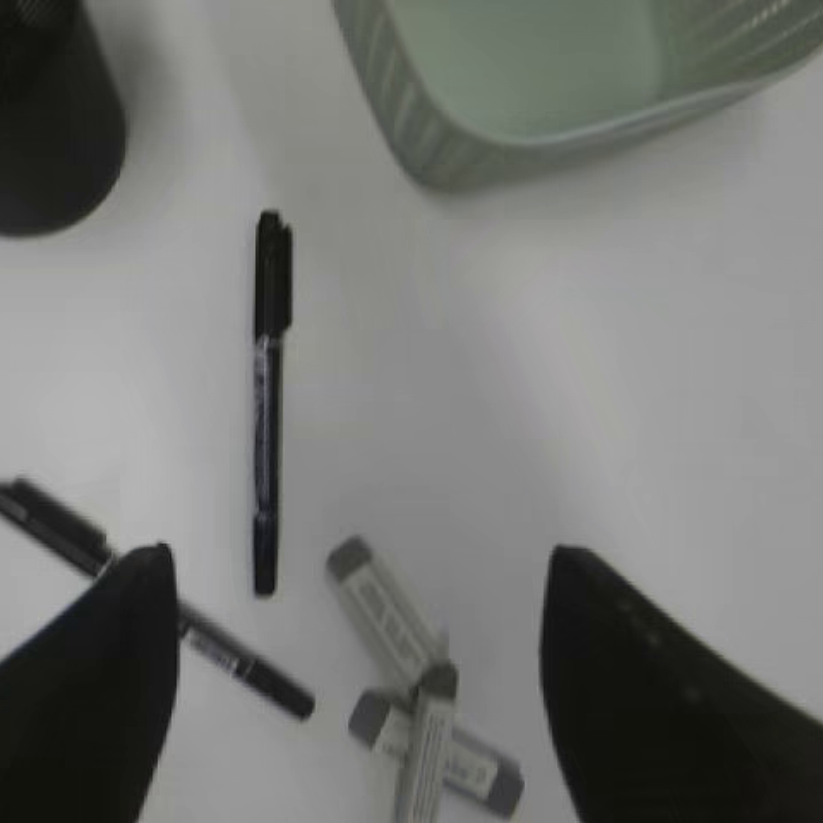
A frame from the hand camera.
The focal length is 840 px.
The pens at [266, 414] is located 197 millimeters from the end effector's fingertips.
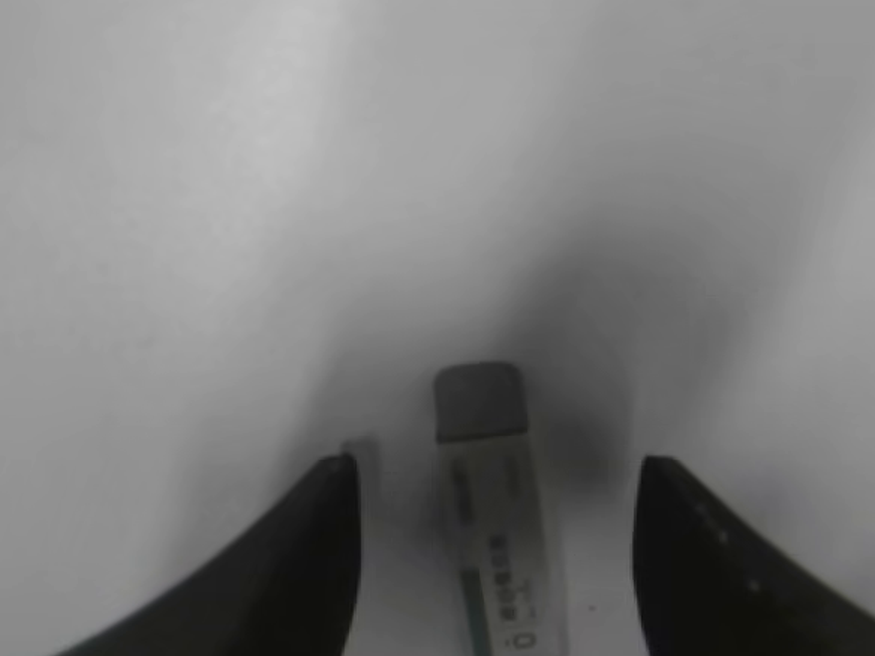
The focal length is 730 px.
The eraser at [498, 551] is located 10 millimeters from the end effector's fingertips.
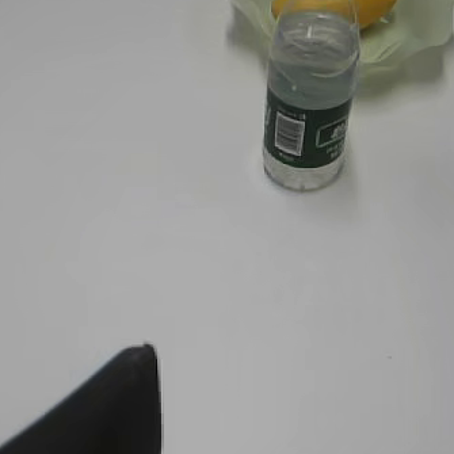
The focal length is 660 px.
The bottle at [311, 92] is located 317 millimeters from the end effector's fingertips.
